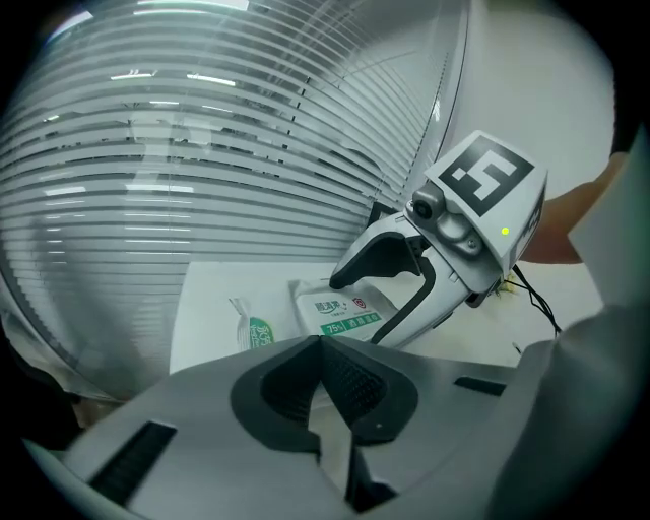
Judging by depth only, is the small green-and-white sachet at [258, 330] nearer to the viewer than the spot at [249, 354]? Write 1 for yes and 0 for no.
0
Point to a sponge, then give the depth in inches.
This photo doesn't show any sponge.
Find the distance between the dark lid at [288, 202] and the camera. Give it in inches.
I don't see the dark lid anywhere in the frame.
